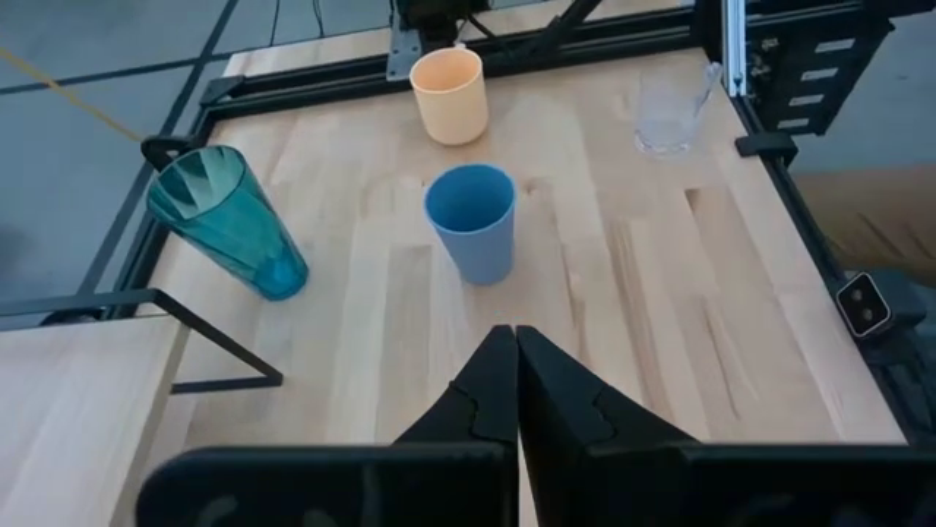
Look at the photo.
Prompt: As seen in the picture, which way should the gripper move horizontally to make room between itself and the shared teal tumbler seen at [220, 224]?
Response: Right

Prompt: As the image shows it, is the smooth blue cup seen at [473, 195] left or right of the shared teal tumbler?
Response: Right

